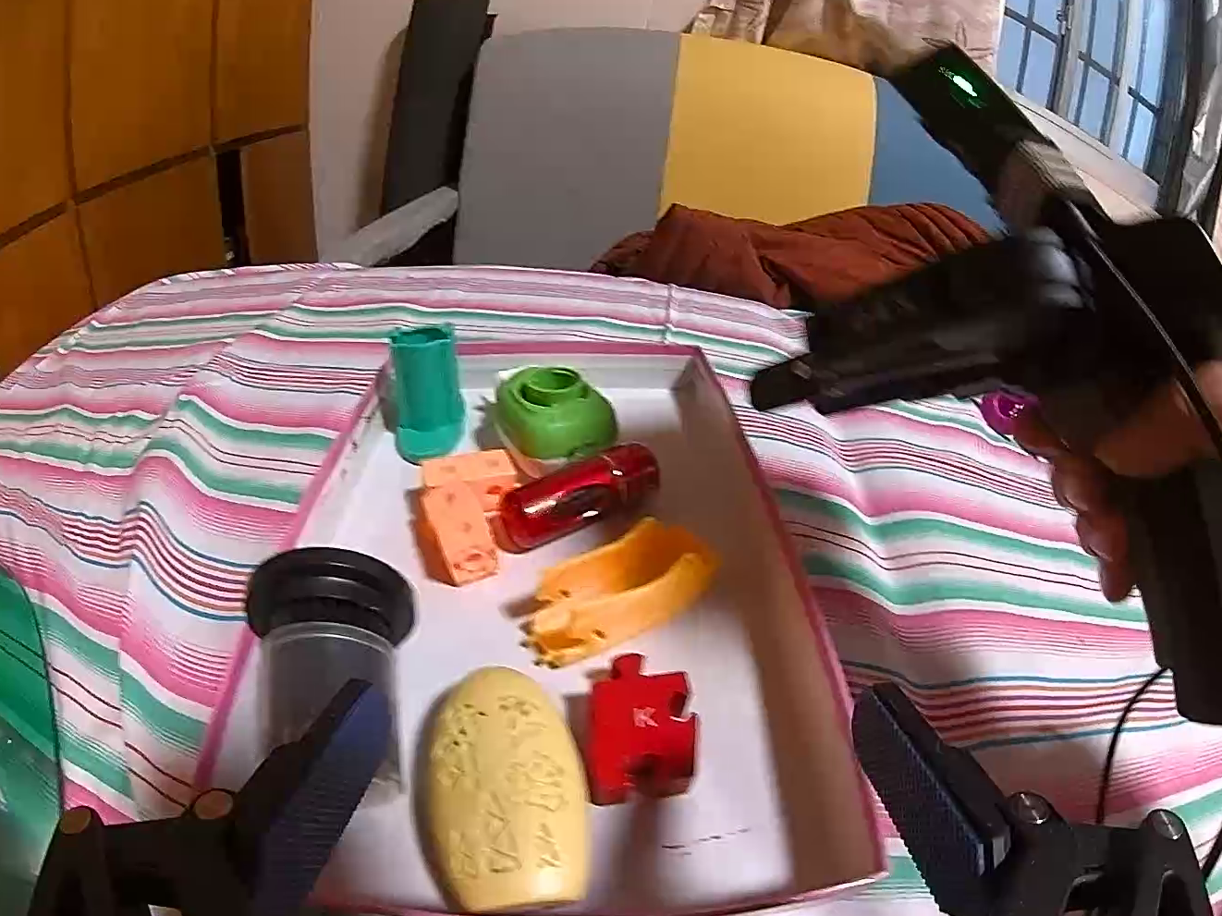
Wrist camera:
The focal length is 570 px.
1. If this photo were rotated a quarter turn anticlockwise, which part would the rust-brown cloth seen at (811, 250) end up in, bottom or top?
top
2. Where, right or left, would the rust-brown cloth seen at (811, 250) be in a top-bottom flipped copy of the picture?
right
